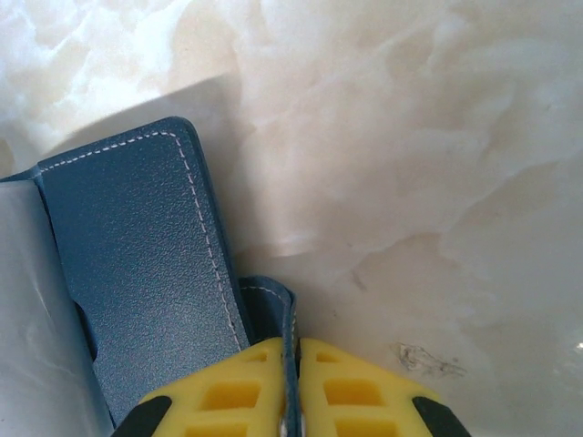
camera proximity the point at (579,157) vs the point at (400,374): point at (579,157)
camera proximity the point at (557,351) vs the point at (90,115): point at (557,351)
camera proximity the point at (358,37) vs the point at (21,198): point at (358,37)
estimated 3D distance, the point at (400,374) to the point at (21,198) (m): 0.112
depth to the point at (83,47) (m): 0.102
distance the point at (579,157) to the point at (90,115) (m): 0.122
